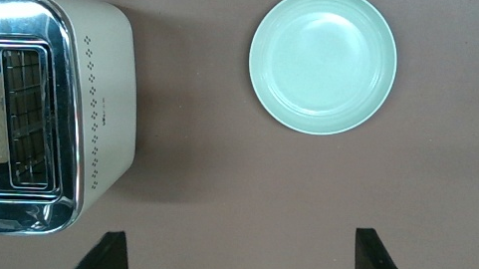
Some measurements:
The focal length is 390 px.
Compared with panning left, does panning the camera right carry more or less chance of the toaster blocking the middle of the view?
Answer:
Less.
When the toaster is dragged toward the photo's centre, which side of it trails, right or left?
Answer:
Left.
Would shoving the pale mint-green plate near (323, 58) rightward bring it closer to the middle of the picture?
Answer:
No.
